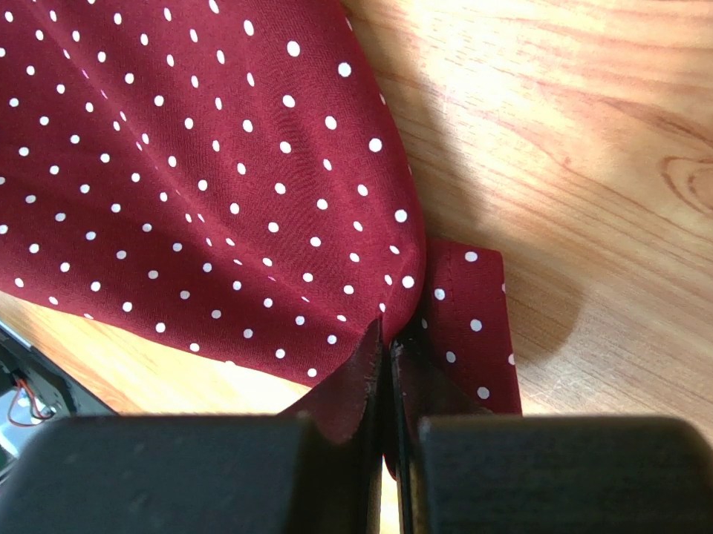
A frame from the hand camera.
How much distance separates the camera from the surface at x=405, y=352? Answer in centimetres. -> 10.8cm
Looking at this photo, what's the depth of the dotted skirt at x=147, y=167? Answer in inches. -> 7.1in
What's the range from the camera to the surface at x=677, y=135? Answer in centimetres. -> 8.9cm
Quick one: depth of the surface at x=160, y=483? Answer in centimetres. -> 3.2cm
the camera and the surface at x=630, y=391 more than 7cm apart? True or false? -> True
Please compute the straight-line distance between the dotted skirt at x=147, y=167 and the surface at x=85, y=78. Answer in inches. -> 1.5in
